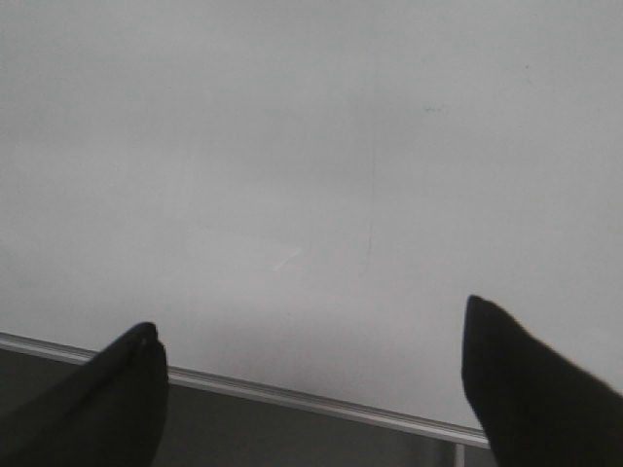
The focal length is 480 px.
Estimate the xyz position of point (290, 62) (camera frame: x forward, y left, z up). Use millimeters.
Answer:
(281, 10, 93)

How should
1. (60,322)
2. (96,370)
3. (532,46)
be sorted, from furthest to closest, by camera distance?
(60,322) → (532,46) → (96,370)

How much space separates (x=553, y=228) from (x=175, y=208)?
249mm

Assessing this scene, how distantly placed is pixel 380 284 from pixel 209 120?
161 mm

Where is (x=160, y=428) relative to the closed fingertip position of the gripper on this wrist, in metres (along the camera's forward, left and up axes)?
(-0.008, 0.036, -0.014)

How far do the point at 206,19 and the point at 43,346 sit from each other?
310 millimetres

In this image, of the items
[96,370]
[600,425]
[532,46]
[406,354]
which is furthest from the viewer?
[406,354]

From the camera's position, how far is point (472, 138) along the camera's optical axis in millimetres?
286

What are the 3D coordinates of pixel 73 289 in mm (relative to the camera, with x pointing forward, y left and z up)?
(379, 184, -53)

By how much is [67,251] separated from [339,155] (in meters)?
0.219

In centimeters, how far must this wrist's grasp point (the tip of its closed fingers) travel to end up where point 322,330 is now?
25.4

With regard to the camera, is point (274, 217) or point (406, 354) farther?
point (406, 354)

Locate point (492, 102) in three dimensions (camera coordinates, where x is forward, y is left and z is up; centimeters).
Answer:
(27.5, -10.5, 6.8)

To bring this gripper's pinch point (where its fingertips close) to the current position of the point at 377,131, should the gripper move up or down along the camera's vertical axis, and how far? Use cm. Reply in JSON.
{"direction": "up", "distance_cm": 8.7}

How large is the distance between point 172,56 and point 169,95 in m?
0.023

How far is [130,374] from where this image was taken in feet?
0.309

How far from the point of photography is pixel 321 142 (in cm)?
30.0

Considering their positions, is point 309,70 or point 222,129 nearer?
point 309,70

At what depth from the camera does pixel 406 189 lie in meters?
0.306

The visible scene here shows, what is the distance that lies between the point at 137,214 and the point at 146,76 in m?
0.098

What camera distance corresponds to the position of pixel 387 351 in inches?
14.40

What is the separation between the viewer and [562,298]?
324 mm

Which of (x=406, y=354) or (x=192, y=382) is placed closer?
(x=406, y=354)

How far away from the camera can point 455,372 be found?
366 mm

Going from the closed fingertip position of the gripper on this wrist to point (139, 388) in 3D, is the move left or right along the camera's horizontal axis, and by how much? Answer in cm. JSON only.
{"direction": "left", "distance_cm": 3.7}

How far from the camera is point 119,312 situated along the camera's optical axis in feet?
1.261

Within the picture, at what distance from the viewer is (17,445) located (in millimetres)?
67
